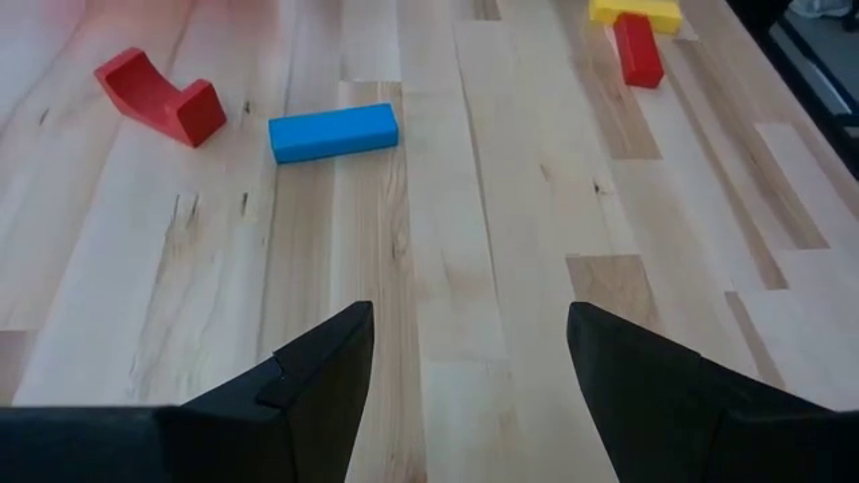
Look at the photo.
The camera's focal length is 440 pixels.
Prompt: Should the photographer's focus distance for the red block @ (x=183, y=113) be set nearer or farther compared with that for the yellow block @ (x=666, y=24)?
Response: nearer

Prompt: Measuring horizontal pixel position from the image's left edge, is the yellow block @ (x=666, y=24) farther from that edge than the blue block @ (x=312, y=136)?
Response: yes

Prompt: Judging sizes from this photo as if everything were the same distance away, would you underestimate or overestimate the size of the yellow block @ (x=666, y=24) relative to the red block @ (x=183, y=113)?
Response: underestimate

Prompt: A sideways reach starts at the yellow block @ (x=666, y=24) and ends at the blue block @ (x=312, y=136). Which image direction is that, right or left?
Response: left

